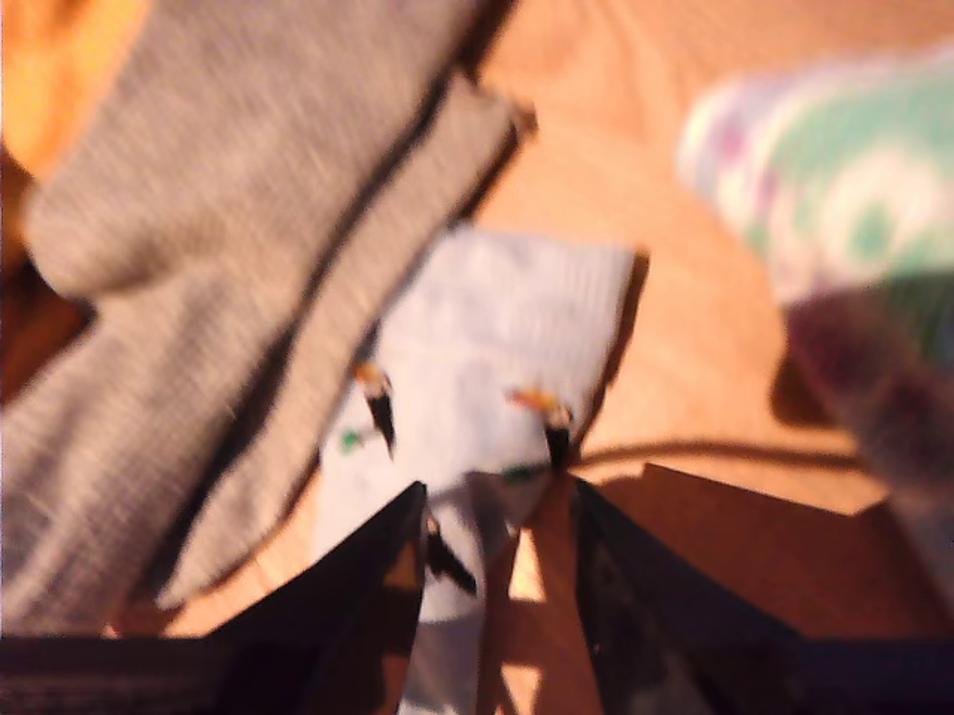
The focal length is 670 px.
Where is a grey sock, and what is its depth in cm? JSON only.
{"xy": [224, 253], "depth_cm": 17.3}
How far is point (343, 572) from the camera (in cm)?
9.4
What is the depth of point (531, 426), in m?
0.150
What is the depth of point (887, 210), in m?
0.091
